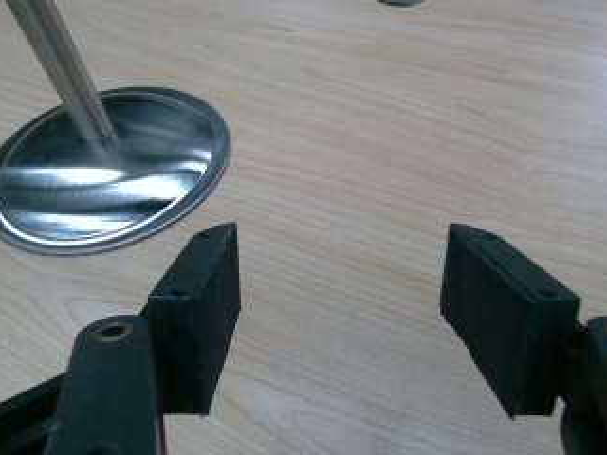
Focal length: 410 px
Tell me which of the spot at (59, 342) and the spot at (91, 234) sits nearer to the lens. spot at (59, 342)
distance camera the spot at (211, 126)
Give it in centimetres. 26.5
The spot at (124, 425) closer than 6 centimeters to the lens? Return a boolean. true
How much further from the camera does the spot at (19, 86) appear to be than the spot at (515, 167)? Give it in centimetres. 7.0
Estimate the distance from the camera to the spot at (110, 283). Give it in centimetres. 19.8
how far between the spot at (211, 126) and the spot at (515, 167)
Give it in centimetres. 18.7
